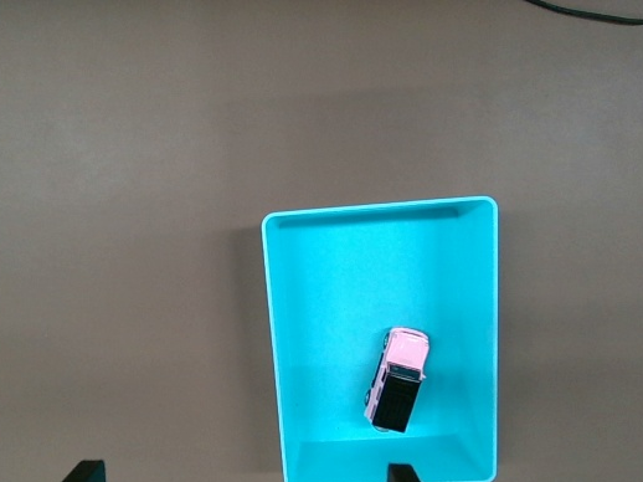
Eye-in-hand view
- the pink jeep toy at (391, 396) approach depth from fingertips (inches): 15.6
- side offset from the jaws to the pink jeep toy at (391, 396) (inches; count right as positive): +5.7
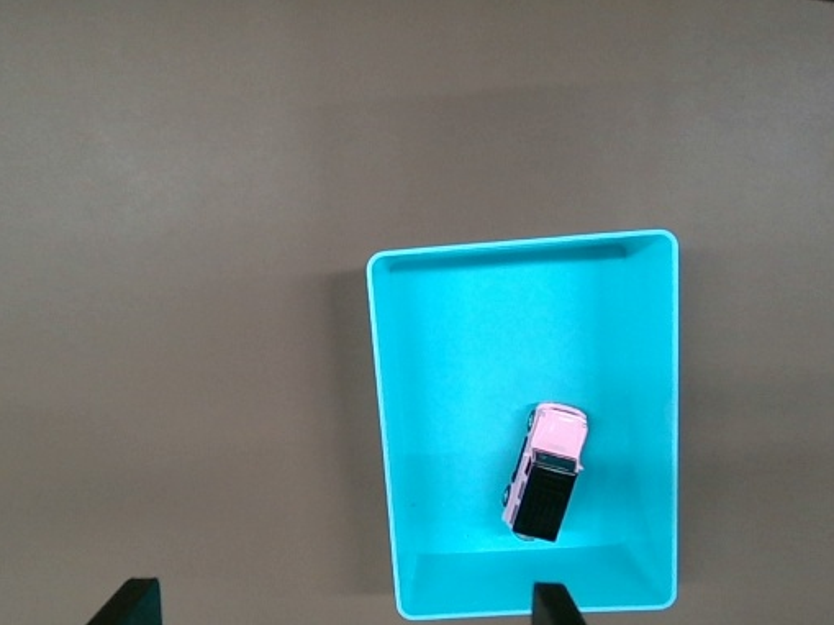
- the pink jeep toy at (538, 494) approach depth from fingertips (inches): 15.6
- side offset from the jaws to the pink jeep toy at (538, 494) (inches; count right as positive): +5.7
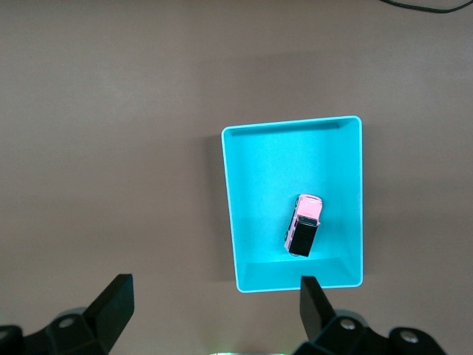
- the pink jeep toy at (299, 237) approach depth from fingertips (inches): 15.6
- side offset from the jaws to the pink jeep toy at (299, 237) (inches; use signs: + is right): +5.4
